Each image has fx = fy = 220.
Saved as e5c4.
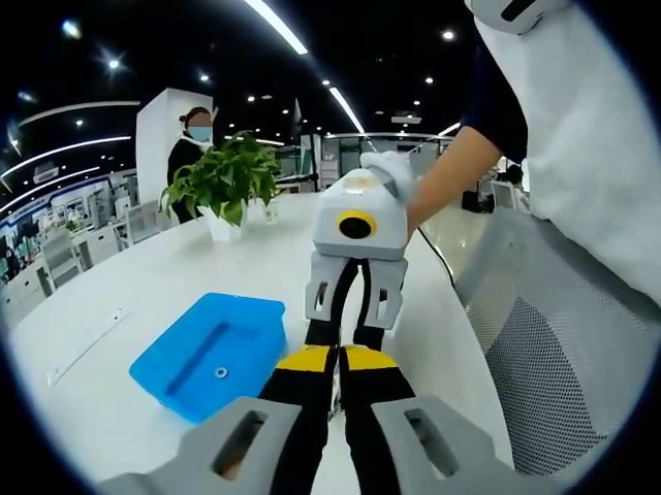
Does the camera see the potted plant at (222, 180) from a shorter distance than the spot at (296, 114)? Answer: yes
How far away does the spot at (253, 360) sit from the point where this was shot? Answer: approx. 16.9 cm
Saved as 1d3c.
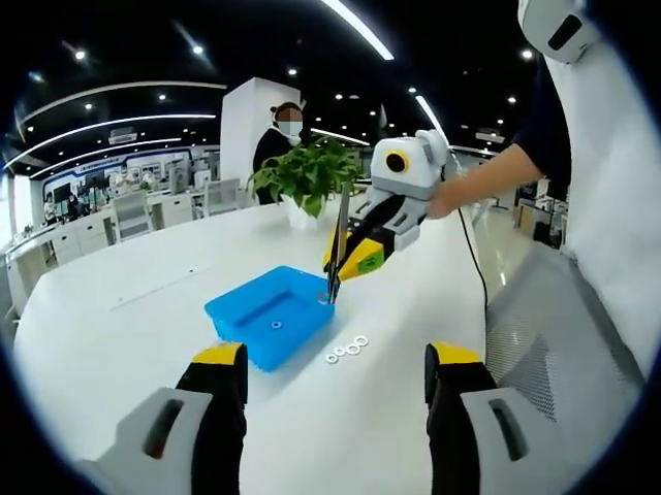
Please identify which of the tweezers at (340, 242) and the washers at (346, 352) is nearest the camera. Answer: the tweezers
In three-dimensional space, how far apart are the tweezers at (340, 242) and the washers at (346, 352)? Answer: approx. 15.3 cm
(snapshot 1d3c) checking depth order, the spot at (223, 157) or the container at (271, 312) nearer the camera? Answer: the container at (271, 312)
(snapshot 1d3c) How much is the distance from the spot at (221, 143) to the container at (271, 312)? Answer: approx. 391.4 cm
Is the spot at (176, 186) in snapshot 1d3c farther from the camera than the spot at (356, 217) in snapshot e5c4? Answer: yes
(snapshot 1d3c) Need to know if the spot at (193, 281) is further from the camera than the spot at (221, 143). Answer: no
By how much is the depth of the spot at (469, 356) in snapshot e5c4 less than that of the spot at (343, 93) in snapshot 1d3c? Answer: 334.4 cm
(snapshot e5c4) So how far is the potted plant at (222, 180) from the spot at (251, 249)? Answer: approx. 20.9 cm
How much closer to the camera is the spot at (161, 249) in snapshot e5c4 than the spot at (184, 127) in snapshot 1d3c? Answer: 331.4 cm
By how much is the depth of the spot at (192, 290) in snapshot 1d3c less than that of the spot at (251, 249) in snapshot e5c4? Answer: 20.2 cm
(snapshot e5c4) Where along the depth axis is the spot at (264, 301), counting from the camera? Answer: approx. 24.4 cm
